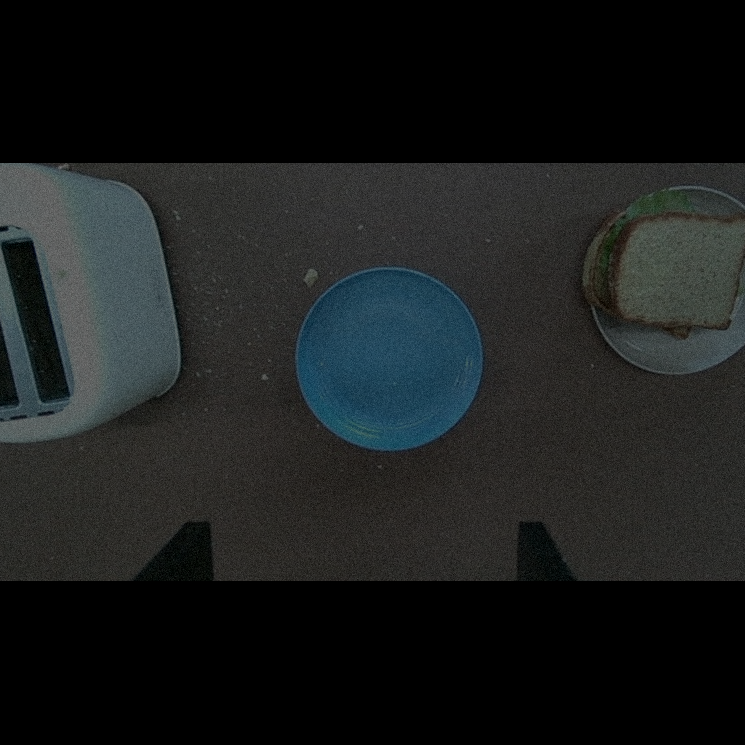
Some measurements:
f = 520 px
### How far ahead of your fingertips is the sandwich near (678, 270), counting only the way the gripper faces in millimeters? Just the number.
329

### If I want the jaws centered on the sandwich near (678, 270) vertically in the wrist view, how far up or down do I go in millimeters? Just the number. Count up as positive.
+95

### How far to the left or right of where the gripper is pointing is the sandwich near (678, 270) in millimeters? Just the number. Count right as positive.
+271

